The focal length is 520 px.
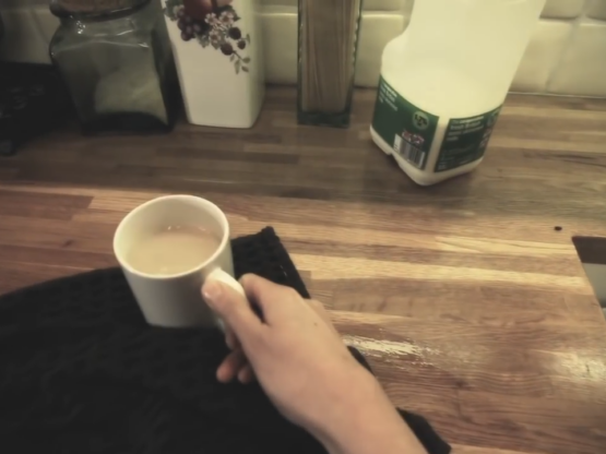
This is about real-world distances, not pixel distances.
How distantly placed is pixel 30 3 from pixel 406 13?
570mm

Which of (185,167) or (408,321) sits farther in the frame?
(185,167)

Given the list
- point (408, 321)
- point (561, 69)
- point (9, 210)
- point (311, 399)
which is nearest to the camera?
point (311, 399)

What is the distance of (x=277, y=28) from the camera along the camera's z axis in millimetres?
772

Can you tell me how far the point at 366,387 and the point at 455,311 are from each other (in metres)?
0.18

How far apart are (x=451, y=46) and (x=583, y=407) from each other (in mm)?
451

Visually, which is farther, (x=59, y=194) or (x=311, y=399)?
(x=59, y=194)

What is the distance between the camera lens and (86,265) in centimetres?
56

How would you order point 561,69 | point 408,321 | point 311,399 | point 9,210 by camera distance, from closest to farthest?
point 311,399 → point 408,321 → point 9,210 → point 561,69

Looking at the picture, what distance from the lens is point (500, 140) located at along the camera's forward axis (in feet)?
2.39

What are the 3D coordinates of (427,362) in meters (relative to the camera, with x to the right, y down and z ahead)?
(0.11, 0.13, 0.48)

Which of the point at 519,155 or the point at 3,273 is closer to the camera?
the point at 3,273

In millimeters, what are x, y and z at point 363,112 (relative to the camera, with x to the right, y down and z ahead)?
(90, -172, 780)

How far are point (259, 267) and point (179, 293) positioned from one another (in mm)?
147

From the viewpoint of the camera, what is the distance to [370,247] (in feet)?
1.90

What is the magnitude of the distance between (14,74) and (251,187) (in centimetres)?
46

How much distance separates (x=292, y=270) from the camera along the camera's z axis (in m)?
0.54

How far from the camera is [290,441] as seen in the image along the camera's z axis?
420 millimetres

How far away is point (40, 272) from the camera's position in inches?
22.0

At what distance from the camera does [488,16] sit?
637 millimetres

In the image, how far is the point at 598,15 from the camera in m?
0.71

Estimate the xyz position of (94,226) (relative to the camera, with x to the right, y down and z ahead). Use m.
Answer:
(-0.25, 0.00, 0.61)

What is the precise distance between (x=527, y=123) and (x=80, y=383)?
2.19ft
